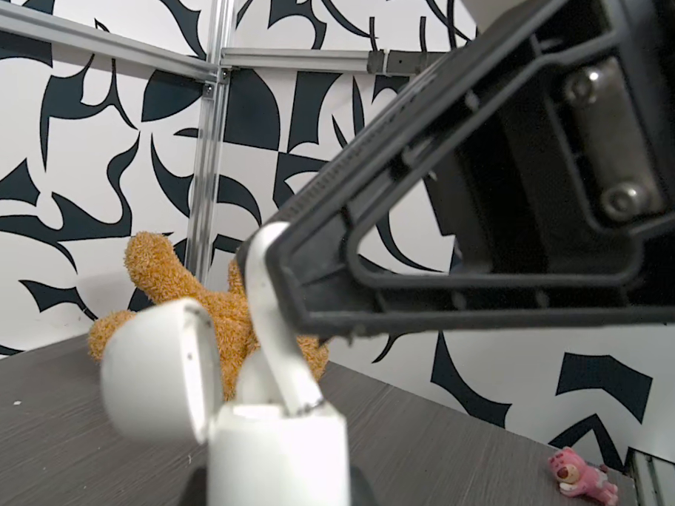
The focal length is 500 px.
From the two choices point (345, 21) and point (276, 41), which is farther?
point (276, 41)

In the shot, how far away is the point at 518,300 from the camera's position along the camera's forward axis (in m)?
0.10

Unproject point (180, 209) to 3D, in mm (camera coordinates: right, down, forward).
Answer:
(-305, -81, 922)

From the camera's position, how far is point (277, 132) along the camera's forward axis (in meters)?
0.88

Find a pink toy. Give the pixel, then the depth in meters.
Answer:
(583, 476), 0.579 meters

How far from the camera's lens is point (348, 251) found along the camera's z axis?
8.7 cm

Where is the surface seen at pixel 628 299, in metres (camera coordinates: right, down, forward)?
(0.056, 0.008, 0.107)

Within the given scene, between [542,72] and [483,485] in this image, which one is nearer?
[542,72]

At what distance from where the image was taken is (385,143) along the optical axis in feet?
0.30

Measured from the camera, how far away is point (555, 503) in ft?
1.84

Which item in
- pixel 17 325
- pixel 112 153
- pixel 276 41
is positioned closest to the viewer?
pixel 17 325

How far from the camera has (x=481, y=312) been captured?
0.315ft

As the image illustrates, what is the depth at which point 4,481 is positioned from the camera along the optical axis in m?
0.41

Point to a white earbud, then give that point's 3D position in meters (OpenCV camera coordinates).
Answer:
[271, 330], at (-0.012, 0.012, 0.087)

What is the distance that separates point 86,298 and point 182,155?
29.8 cm

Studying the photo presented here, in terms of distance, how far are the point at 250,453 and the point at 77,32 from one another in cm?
71.4

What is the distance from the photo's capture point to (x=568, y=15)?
99 millimetres

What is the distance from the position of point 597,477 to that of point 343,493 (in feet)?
1.95

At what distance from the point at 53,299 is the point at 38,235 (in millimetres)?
99
